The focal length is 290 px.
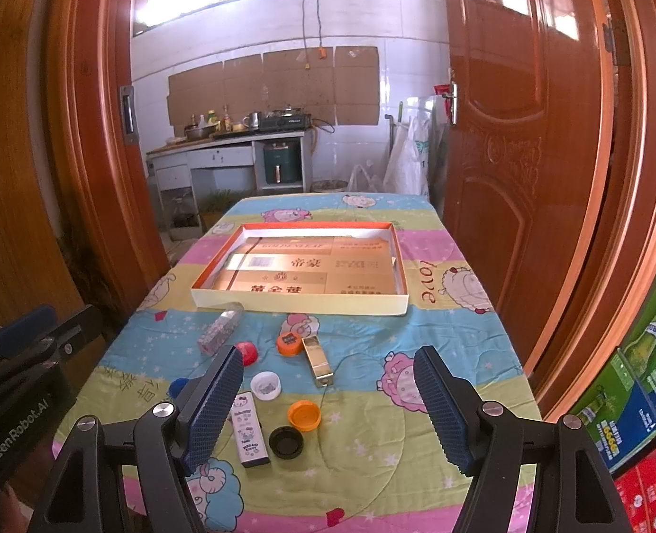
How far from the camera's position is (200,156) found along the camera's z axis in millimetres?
1788

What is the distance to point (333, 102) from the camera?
2029 millimetres

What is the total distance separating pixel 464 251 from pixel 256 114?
1857mm

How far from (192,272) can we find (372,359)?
34.9 cm

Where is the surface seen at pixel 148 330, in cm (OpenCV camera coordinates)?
(-25.6, 9.0, 35.3)

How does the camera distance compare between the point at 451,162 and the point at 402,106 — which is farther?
the point at 402,106

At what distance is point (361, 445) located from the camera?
0.728 ft

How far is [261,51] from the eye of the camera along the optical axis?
1.824 meters

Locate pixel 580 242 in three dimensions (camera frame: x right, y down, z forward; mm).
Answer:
(507, -51, 422)

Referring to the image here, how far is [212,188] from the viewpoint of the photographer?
2166 millimetres

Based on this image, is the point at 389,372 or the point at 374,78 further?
the point at 374,78

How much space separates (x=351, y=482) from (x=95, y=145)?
1.666ft

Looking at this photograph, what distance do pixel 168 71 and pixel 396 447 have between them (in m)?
2.928

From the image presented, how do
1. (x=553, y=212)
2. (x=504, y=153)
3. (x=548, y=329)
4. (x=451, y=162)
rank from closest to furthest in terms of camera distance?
(x=553, y=212), (x=548, y=329), (x=504, y=153), (x=451, y=162)

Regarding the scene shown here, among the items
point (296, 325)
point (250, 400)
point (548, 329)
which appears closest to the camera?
point (250, 400)

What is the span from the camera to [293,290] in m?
0.426

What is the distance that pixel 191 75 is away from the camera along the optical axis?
1.919 metres

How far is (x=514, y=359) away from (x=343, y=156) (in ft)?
7.111

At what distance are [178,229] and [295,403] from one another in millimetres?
2271

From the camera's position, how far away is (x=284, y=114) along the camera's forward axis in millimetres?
1698

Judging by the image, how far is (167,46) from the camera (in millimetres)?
1758

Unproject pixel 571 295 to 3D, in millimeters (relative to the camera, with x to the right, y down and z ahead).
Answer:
(545, 62, 485)

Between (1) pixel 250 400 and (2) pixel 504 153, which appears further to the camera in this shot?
(2) pixel 504 153
